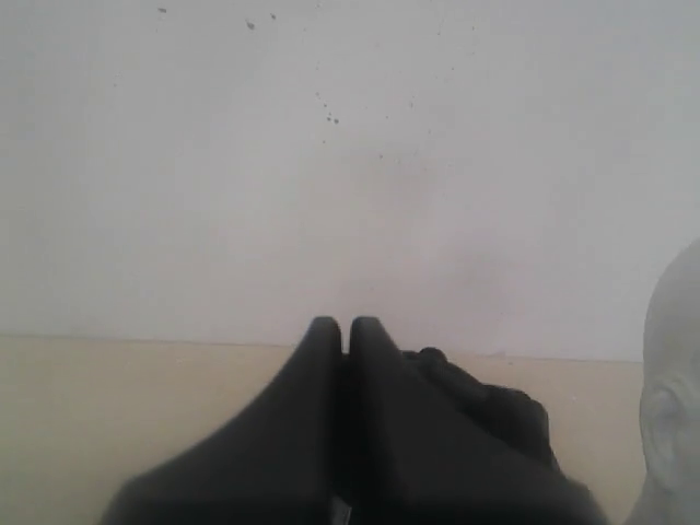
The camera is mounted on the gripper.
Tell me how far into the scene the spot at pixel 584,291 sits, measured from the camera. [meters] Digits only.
0.739

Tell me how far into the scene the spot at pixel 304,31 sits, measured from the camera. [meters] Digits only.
0.592

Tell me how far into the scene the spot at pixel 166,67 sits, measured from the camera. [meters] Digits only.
0.589

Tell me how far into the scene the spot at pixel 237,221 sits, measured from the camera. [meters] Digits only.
0.653

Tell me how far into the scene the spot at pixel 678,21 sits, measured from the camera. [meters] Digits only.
0.619

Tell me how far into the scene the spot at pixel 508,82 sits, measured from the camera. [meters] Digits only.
0.634

